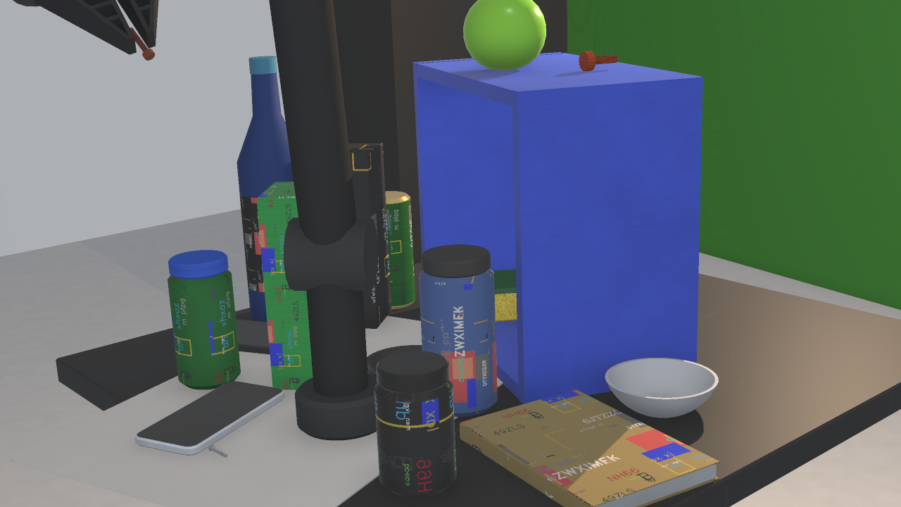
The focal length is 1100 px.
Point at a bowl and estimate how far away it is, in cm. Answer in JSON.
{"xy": [661, 385], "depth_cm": 102.8}
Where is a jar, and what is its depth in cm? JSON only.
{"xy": [415, 424], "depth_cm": 82.8}
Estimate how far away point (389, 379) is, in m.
0.827
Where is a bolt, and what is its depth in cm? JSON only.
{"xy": [591, 60], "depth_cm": 107.0}
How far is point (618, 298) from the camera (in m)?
1.019
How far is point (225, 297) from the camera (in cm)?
106.5
